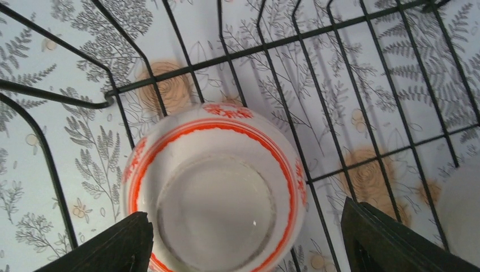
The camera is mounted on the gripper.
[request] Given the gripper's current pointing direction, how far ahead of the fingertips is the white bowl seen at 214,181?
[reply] 0.5 in
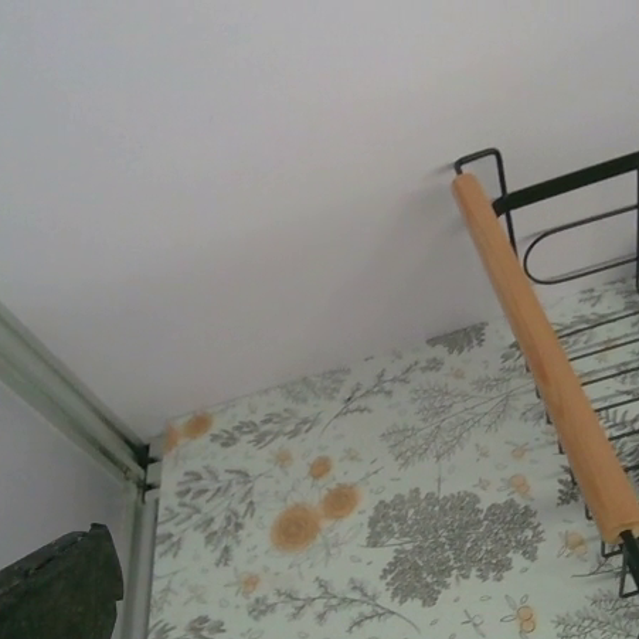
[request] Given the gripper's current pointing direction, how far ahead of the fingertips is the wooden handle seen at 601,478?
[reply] 5.0 in
